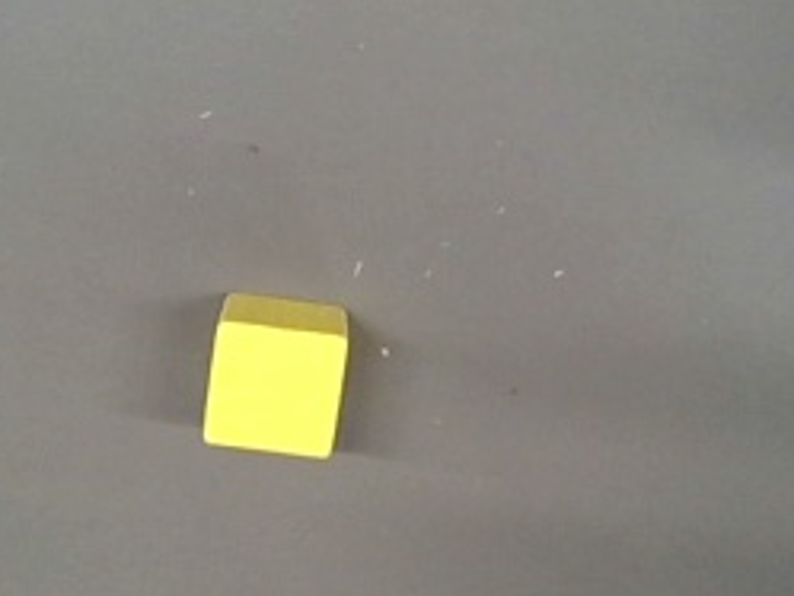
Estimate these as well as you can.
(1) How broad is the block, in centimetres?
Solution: 5.1 centimetres
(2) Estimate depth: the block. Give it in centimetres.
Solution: 46.6 centimetres
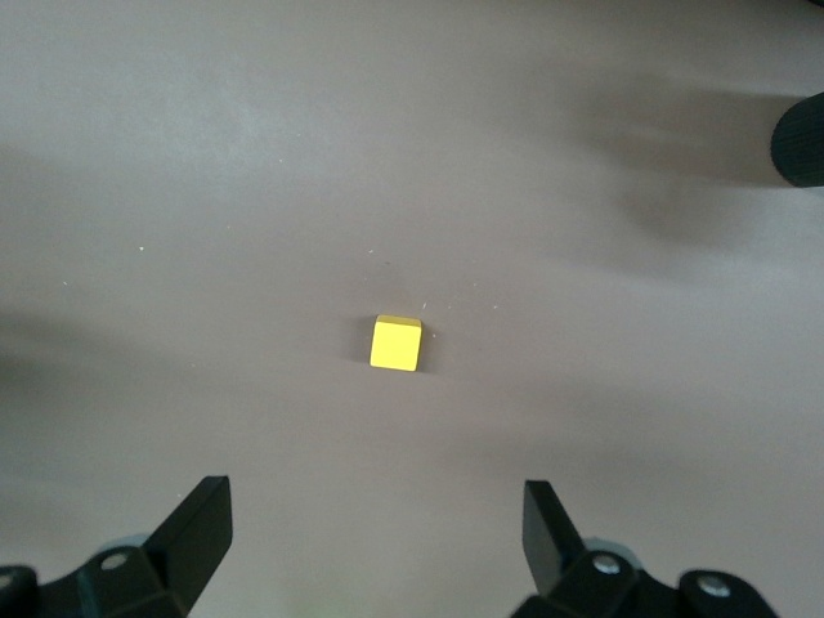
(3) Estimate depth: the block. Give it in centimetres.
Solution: 53.5 centimetres
